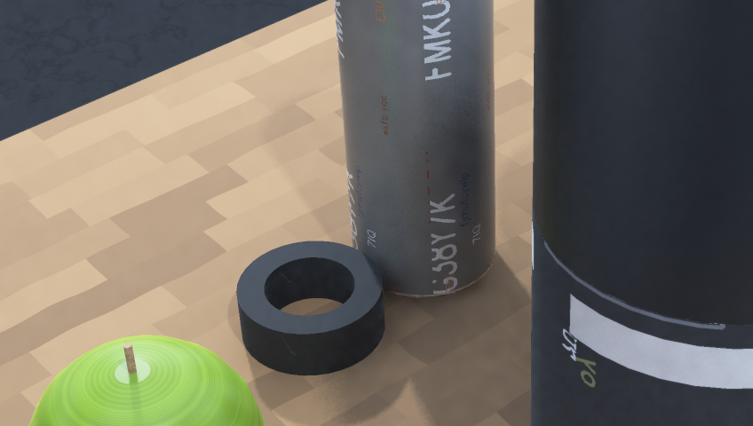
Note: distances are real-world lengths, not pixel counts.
Prompt: How far from the spot at column 622, row 97 is the spot at column 739, row 134?
Response: 2.4 centimetres

Prompt: Camera-to-spot at column 569, row 358 range?
Response: 38.8 centimetres

Prompt: Distance of the spot at column 321, row 272 from the lens?
Response: 60.3 centimetres

Prompt: How far is the spot at column 569, row 358 located from the spot at column 723, row 28?
Response: 10.3 centimetres

Prompt: The spot at column 739, row 134 or the spot at column 422, row 262, farther from camera?
Response: the spot at column 422, row 262

